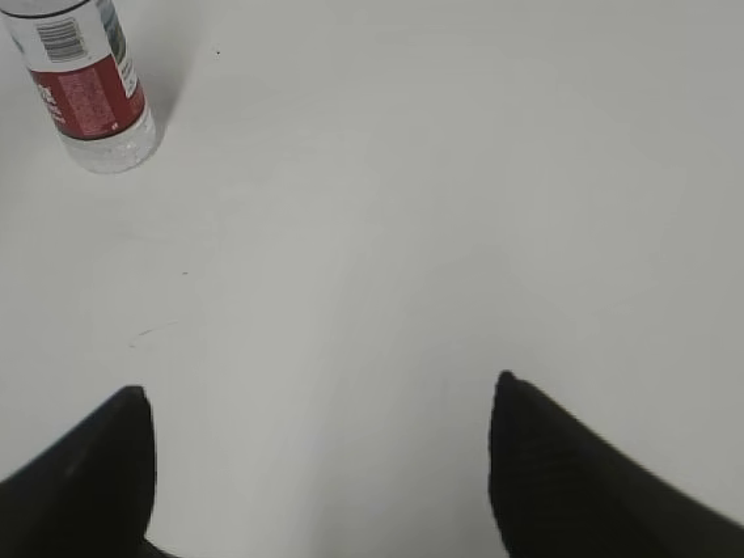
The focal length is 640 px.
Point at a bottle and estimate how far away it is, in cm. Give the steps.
Location: (84, 83)
Edge pixels: (41, 95), (128, 53)
Size in the image = √((128 - 41)² + (95 - 53)²) = 97 px
Real size ≈ 5.9 cm
Distance = focal length × real size / size in the image = 640 × 5.9 / 97 = 38.9 cm
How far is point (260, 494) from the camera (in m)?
0.324
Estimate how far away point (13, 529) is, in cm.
7.4
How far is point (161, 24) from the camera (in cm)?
55.3
